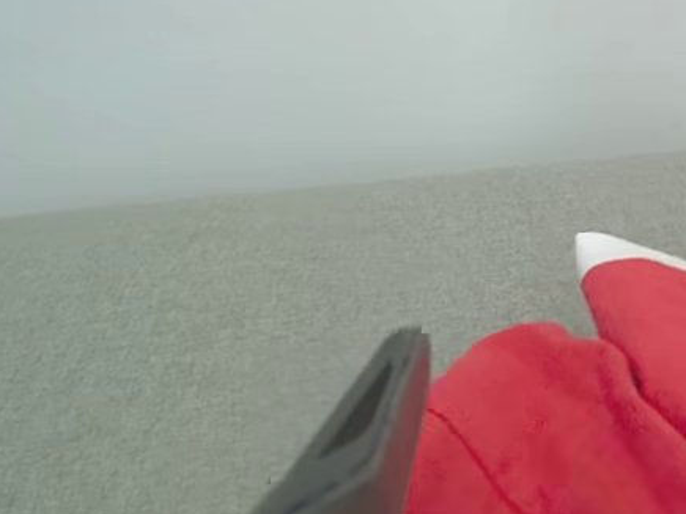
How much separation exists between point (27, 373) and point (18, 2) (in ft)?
0.833

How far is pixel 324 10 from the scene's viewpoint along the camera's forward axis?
18.45 inches

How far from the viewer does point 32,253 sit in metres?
0.376

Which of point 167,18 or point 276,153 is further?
point 276,153

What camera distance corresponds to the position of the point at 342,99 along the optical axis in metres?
0.502

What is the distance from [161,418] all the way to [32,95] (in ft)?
0.988

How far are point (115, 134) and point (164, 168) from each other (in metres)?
0.033

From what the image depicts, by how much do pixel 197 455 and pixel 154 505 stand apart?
1.9 cm

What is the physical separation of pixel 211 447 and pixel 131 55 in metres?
0.302

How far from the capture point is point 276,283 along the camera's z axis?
0.321 m

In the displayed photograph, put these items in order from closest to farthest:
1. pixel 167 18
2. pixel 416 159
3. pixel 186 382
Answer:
pixel 186 382, pixel 167 18, pixel 416 159

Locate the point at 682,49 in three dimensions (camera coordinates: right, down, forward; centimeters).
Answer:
(21.5, -13.7, 47.0)

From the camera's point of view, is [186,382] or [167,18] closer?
[186,382]

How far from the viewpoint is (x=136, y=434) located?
26.8cm

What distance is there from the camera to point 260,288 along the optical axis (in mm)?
321

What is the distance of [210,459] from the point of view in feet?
0.830

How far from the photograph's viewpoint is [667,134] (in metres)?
0.507

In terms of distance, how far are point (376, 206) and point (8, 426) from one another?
165mm

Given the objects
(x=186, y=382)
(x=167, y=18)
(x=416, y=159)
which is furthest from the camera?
(x=416, y=159)

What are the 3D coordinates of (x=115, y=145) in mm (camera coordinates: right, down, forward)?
(-133, -67, 526)

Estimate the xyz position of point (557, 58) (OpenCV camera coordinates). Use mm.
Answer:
(133, -127, 478)

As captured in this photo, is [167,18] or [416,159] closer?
[167,18]

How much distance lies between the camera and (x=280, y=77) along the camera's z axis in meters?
0.495
